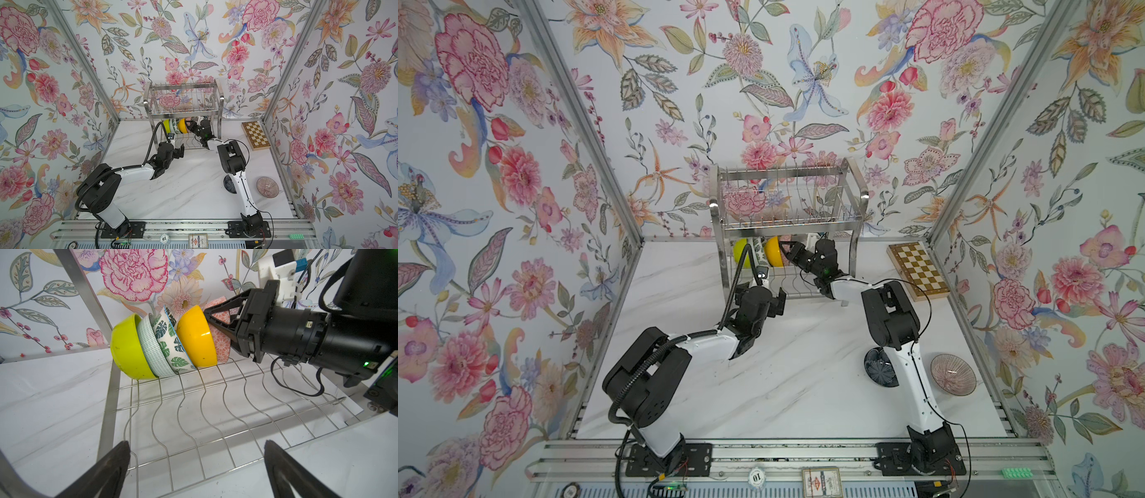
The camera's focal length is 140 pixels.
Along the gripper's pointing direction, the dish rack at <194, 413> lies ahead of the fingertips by 14 cm.
